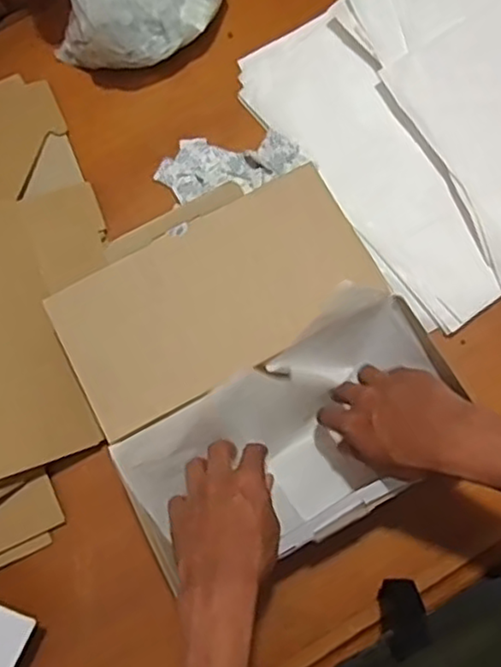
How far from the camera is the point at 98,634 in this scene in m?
0.674

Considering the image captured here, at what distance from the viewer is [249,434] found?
0.609 metres

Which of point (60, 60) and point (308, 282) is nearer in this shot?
point (308, 282)

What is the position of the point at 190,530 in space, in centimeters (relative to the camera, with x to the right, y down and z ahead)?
(-4.5, 14.6, 50.3)

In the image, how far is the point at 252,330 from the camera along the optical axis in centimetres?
62.6

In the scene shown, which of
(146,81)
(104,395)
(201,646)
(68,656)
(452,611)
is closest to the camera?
(201,646)

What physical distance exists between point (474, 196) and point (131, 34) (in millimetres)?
395

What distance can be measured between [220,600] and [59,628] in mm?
297

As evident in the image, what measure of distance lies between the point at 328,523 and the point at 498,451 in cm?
16.3

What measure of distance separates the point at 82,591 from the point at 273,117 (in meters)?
0.531

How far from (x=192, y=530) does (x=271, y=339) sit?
0.198m

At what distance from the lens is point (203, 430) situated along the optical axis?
1.903 ft

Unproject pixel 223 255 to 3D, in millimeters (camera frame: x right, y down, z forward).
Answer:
(-25, -73, 624)

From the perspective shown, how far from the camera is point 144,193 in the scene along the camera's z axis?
723 millimetres

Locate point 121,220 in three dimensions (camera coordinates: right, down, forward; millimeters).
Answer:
(-138, -121, 716)

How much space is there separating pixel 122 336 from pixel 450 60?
1.487 ft

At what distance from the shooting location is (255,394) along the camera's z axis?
0.592m

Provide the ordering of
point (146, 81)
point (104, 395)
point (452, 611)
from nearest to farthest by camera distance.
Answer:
point (452, 611), point (104, 395), point (146, 81)

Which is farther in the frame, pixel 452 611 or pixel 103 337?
pixel 103 337

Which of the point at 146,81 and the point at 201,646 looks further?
the point at 146,81

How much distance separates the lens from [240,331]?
625 millimetres

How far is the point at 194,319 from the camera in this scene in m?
0.621

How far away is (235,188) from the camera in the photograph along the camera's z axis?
615mm
